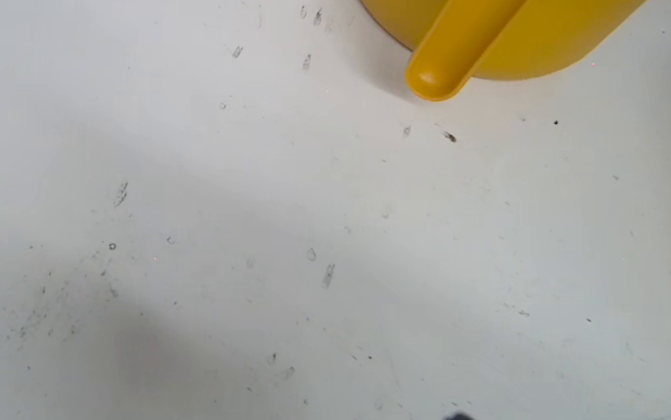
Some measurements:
> Estimate the distance that separates the spot at [67, 116] and the spot at [459, 340]. I need it in cm. A rough figure will do. Say it as you would aloud.
Twenty centimetres
> Estimate the distance that separates the spot at [634, 301] and the spot at [595, 411]. I need it in cm. A rough figure will do. Say it as you would aloud.
Six centimetres
> Estimate the distance that separates the spot at [305, 404] and the spot at [40, 186]. I need it in cm. A rough figure will do. Say it as you would aloud.
Fourteen centimetres
> The spot at [67, 116] — depth? I need it in cm. A rough figure will do. Say it as you would aloud.
Twenty-four centimetres
> How far does the spot at [305, 404] lie from the point of view of this shot? I need it in cm. A rough figure will do. Say it as you would aloud.
Twenty-three centimetres
> Quick one: depth of the spot at [459, 340]? I need it in cm. A rough figure will do. Say it as you would aloud.
Twenty-seven centimetres
> How much further from the camera does the spot at [595, 411] appear to be than the spot at [187, 371]? I need it in cm. A rough figure will do. Say it as you would aloud.
Six centimetres
> nearer the camera? the spot at [634, 301] or the spot at [40, 186]
The spot at [40, 186]
